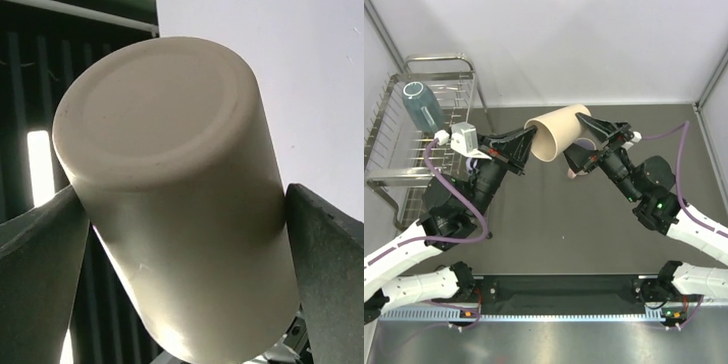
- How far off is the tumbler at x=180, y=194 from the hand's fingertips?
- About 4.2cm.
